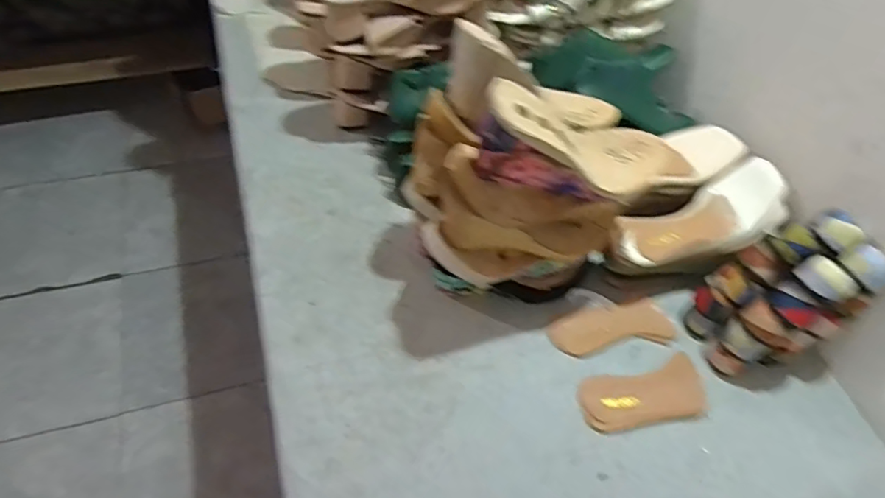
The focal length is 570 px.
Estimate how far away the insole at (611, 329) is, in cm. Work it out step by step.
Endpoints: (548, 338), (667, 318)
Physical size ≈ 16.0 cm
Size in the image = √((667 − 548)² + (338 − 318)²) = 121 px
Depth = focal length × physical size ÷ size in the image = 570 × 16.0 ÷ 121 = 75.4 cm
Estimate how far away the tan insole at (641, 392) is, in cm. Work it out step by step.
Endpoints: (582, 413), (700, 380)
Physical size ≈ 15.1 cm
Size in the image = √((700 − 582)² + (413 − 380)²) = 123 px
Depth = focal length × physical size ÷ size in the image = 570 × 15.1 ÷ 123 = 70.0 cm
